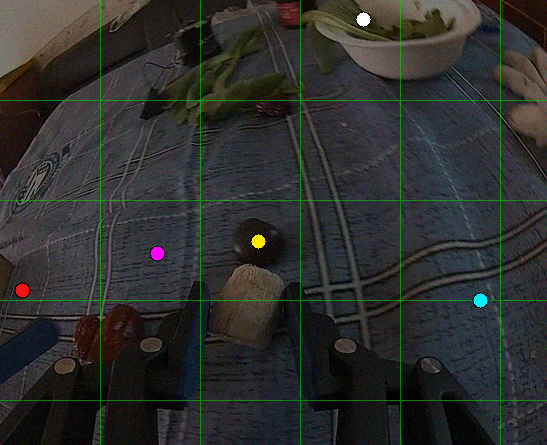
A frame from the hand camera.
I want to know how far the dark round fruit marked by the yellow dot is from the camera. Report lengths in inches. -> 5.6
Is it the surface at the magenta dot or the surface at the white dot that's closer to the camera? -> surface at the magenta dot
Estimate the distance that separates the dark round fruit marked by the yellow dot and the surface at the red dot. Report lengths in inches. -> 9.6
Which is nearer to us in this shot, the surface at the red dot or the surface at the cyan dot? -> surface at the cyan dot
